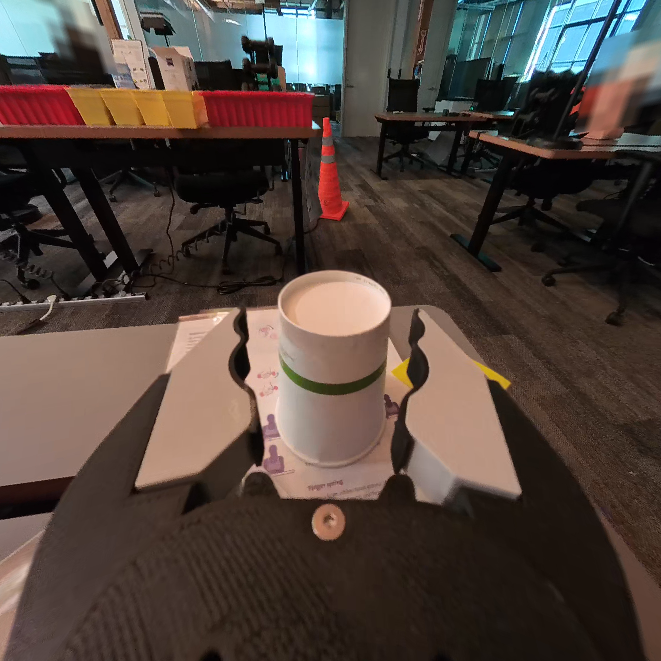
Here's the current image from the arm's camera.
Can you tell if the spot at pixel column 28, row 157 is closer to the camera than the spot at pixel column 18, row 121?
No
Does the gap between the lens and the spot at pixel column 297, row 32 exceed 8 ft?
Yes
distance from the spot at pixel column 18, row 121 to the spot at pixel column 28, row 157 (feet)? Just the number.
1.0
Of the spot at pixel column 546, row 617 and the spot at pixel column 407, row 151, which is a longer way from the camera?
spot at pixel column 407, row 151
Which is closer to where the photo was taken from, the spot at pixel column 495, row 434 or the spot at pixel column 3, row 46?
spot at pixel column 495, row 434
Please give distance of the spot at pixel column 546, row 617 from the spot at pixel column 407, row 151. Use feet. Just the number.
15.8
Give the 3D distance separating the spot at pixel column 3, row 46 and the spot at pixel column 495, row 434. Use feet. Just the number.
19.6
